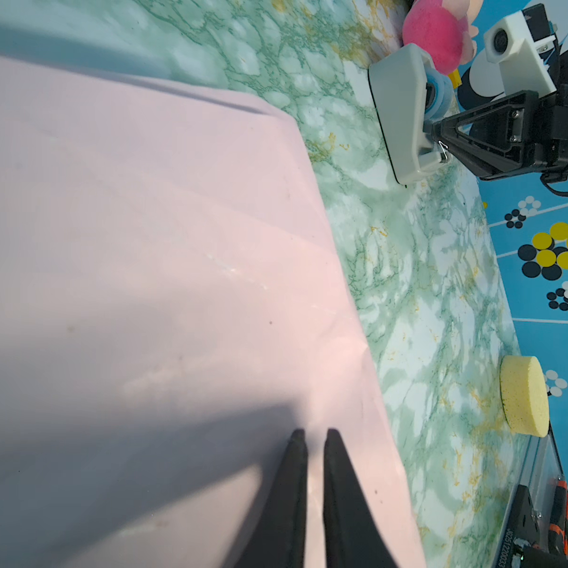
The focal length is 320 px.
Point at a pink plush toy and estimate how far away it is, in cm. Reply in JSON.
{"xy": [439, 30], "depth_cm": 35.8}
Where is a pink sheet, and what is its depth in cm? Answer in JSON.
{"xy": [99, 322], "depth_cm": 7.1}
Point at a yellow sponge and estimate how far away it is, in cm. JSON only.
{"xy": [525, 397], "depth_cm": 42.4}
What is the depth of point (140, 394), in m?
0.074
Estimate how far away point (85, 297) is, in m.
0.070
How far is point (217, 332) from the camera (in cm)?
8.9
